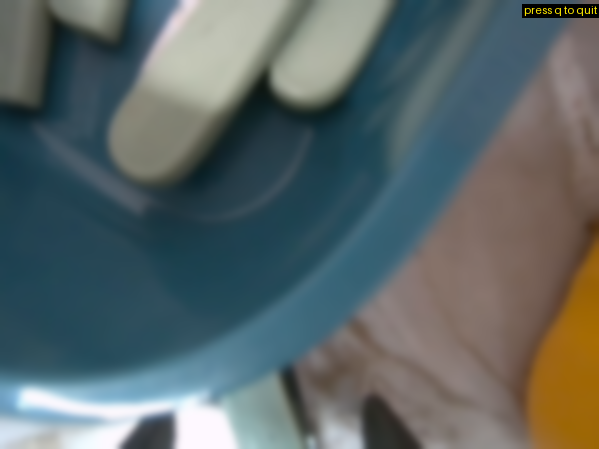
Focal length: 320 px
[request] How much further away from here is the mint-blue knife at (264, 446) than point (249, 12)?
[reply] 2.4cm
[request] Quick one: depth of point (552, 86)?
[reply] 9.5cm
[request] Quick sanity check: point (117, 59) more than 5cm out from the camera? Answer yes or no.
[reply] yes
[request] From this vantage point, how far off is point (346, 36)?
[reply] 8.0cm
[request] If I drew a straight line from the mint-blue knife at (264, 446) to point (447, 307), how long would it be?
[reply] 6.8cm
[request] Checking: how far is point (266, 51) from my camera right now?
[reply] 7.5cm
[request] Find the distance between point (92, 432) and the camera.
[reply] 10.2cm
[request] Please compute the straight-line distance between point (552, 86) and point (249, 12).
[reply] 8.4cm
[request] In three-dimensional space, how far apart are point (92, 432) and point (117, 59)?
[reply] 11.5cm
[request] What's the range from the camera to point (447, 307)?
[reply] 9.8cm
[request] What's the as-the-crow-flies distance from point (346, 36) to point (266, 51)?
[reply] 2.1cm
